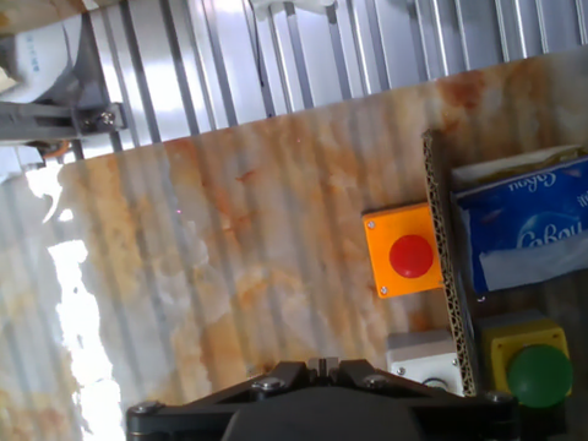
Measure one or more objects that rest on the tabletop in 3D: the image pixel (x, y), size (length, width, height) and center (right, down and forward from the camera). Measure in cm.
1. yellow box with green button: [527, 355]; [7.6, 6.8, 9.2]; [22.4, 13.2, 53.8] cm

